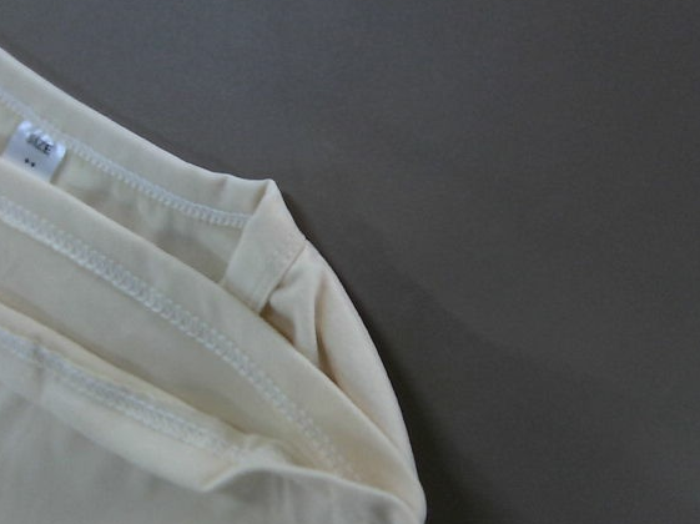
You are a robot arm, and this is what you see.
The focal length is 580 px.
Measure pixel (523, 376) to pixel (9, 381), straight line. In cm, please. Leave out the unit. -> 17.1
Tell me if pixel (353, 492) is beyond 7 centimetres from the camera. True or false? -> True
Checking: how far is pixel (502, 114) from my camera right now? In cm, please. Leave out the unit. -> 17.1
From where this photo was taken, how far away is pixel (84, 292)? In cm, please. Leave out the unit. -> 19.3
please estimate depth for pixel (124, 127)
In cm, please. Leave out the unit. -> 19.3
